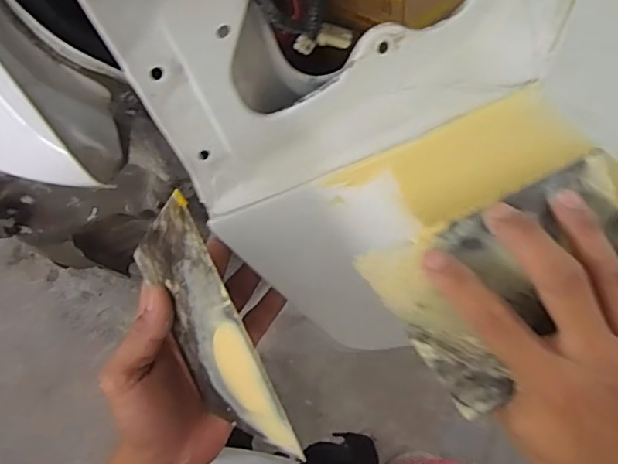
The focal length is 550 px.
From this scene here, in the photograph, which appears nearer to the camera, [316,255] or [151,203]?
[316,255]

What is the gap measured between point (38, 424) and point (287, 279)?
4.623ft

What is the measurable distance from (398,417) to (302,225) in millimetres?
1245

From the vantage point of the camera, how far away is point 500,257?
0.303 m

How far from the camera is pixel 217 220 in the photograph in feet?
1.110

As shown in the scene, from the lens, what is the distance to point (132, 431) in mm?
311

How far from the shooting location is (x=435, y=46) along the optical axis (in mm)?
343

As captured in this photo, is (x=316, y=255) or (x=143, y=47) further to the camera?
(x=316, y=255)

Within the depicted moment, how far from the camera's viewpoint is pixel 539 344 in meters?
0.274

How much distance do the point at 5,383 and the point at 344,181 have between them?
1449 mm

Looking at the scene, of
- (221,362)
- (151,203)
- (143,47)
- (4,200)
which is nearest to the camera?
(143,47)

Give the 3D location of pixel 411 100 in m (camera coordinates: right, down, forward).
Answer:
(0.062, -0.081, 0.350)

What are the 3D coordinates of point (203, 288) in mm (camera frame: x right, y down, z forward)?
(-55, 30, 280)

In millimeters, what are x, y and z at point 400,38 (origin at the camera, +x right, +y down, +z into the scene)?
(53, -115, 335)

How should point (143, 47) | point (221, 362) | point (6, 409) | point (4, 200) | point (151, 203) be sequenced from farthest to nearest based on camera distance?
point (6, 409)
point (151, 203)
point (4, 200)
point (221, 362)
point (143, 47)

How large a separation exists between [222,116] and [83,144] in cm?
17.0

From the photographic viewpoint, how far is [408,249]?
29.6 cm

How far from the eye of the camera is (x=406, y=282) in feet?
0.965

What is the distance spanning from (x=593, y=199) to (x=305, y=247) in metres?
0.161

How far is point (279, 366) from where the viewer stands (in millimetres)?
1453

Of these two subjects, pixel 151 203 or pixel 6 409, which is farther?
pixel 6 409

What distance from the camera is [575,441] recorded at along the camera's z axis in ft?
0.906

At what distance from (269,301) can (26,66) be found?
279 millimetres
